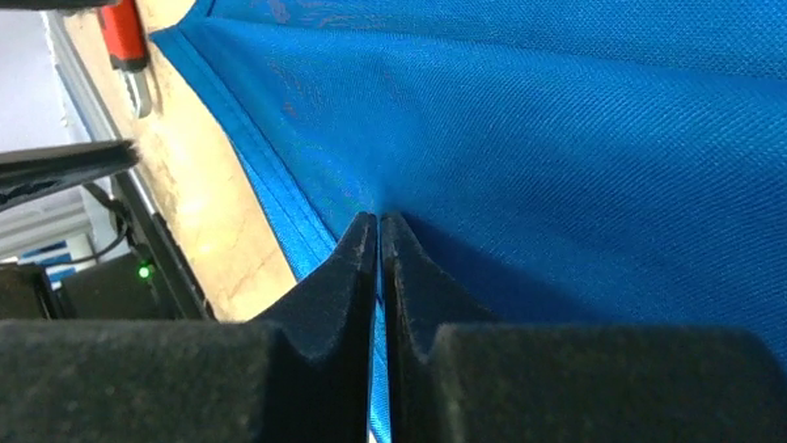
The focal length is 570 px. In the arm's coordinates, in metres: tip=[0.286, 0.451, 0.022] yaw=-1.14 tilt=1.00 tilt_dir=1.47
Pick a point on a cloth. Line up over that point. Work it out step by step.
Cloth: at (565, 46)
Where the gripper would land: (388, 218)
Error right in the image ≈ 0.046 m
Error up in the image ≈ 0.056 m
Image right, in the arm's axes = (cos(yaw), sin(yaw)) = (cos(-1.14), sin(-1.14)) = (0.418, -0.909)
Image up, in the arm's axes = (-sin(yaw), cos(yaw)) = (0.909, 0.418)
Move = error right × image right + error up × image up = 0.046 × (0.418, -0.909) + 0.056 × (0.909, 0.418) = (0.070, -0.018) m
Goal = tip + move = (0.286, 0.451) + (0.070, -0.018) = (0.356, 0.433) m
Distance to move = √(0.070² + (-0.018)²) = 0.072 m
Already lined up (within 0.02 m)? 0.072 ≥ 0.02, so no
